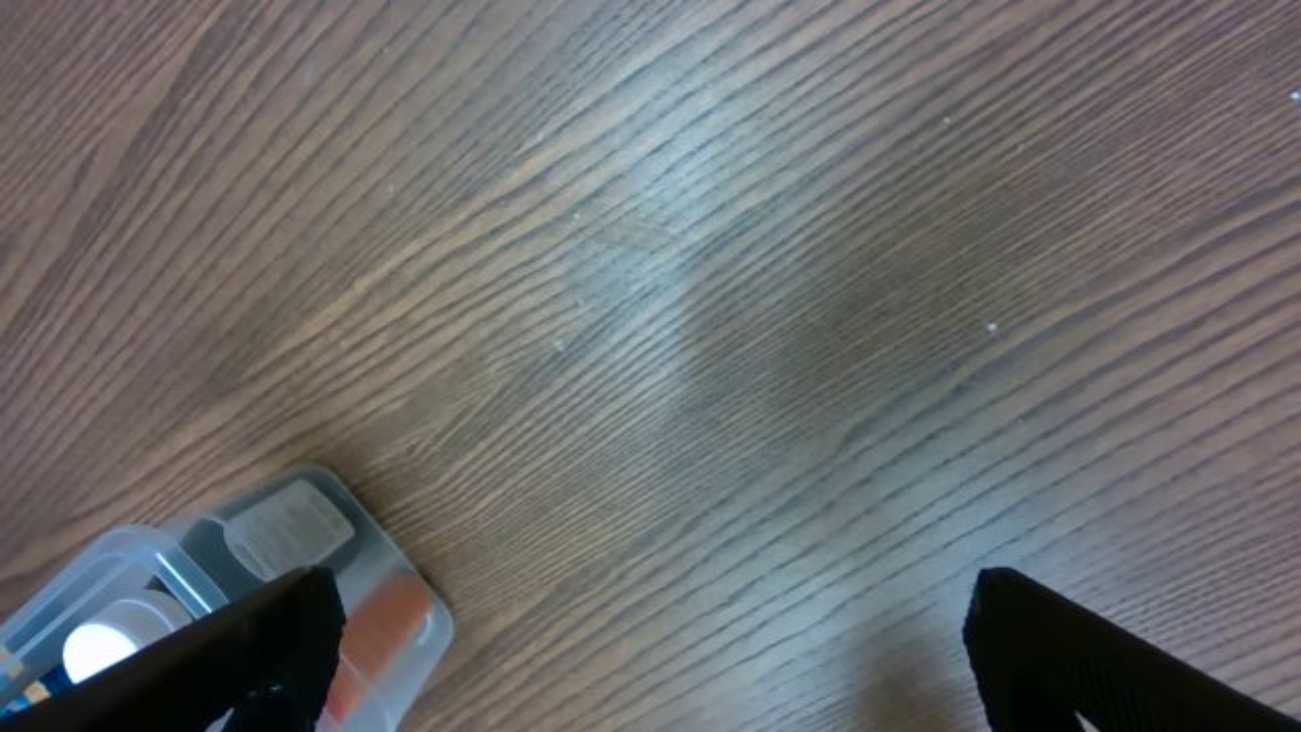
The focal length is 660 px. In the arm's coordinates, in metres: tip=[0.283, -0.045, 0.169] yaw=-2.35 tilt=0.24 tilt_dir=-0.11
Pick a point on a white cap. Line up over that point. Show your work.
White cap: pixel (143, 617)
Going straight down, the gripper lands at: (714, 345)
Error right in the picture: about -0.178 m
Error up in the picture: about -0.076 m
Picture right, in the arm's axes = (cos(yaw), sin(yaw)) = (cos(-2.35), sin(-2.35)) = (-0.703, -0.711)
Picture up, in the arm's axes = (-sin(yaw), cos(yaw)) = (0.711, -0.703)
Move = error right * picture right + error up * picture up = -0.178 * (-0.703, -0.711) + (-0.076) * (0.711, -0.703) = (0.071, 0.180) m
Target = tip + move = (0.283, -0.045) + (0.071, 0.180) = (0.354, 0.135) m
Length of the move = sqrt(0.071^2 + 0.180^2) = 0.193 m
Lined up before the move (within 0.02 m)? 0.193 >= 0.02, so no
